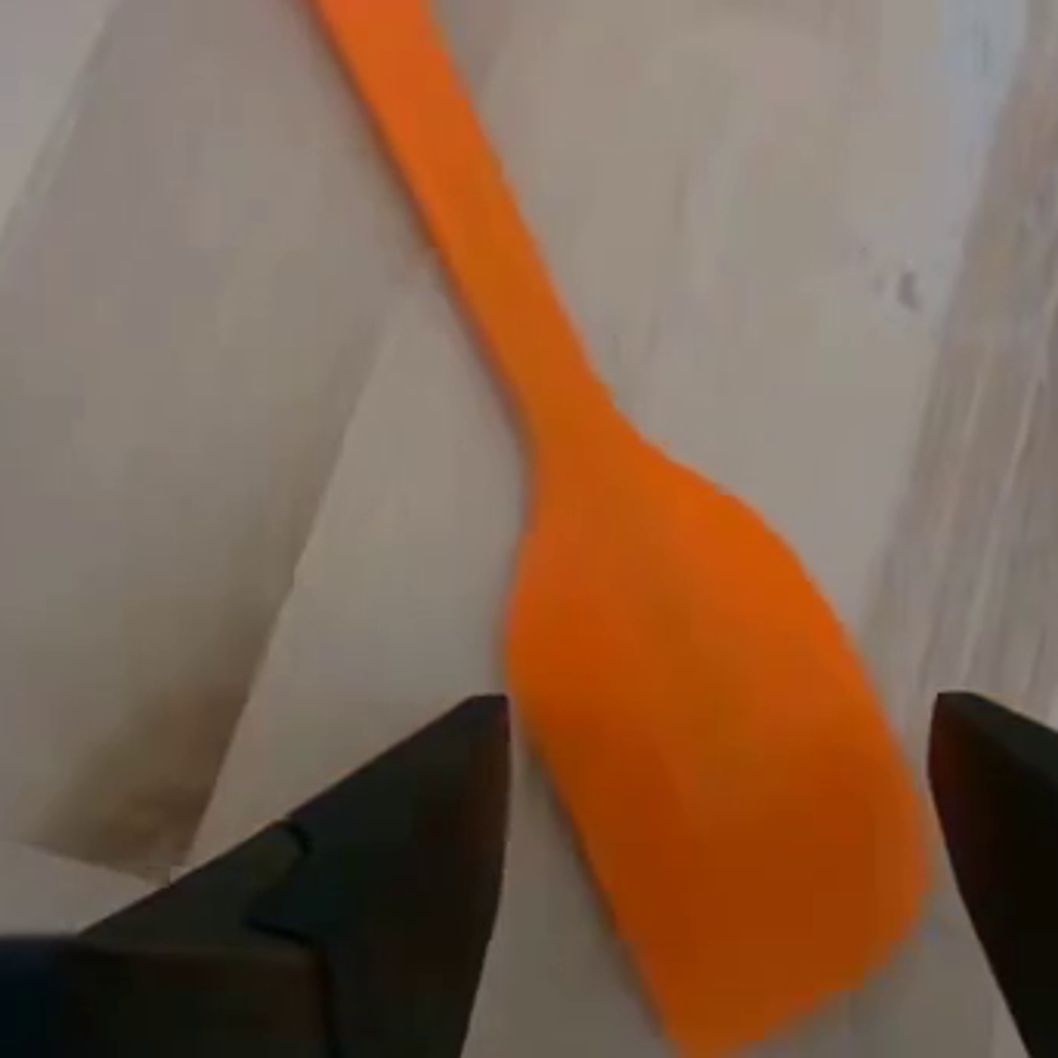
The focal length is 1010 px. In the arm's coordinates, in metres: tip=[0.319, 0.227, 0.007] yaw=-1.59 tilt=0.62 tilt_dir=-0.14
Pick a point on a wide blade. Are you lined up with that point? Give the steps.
Wide blade: pixel (706, 787)
Spot straight below the gripper: (701, 740)
Gap right in the picture ≈ 0.000 m
Gap up in the picture ≈ -0.006 m
Picture right, in the arm's axes = (cos(yaw), sin(yaw)) = (cos(-1.59), sin(-1.59)) = (-0.019, -1.000)
Picture up, in the arm's axes = (-sin(yaw), cos(yaw)) = (1.000, -0.019)
Move = gap right · picture right + gap up · picture up = 0.000 · (-0.019, -1.000) + (-0.006) · (1.000, -0.019) = (-0.006, 0.000) m
New position = tip + move = (0.319, 0.227) + (-0.006, 0.000) = (0.313, 0.227) m
Length of the move = √((-0.006)² + 0.000²) = 0.006 m
Lined up (within 0.02 m)? 0.006 < 0.02, so yes
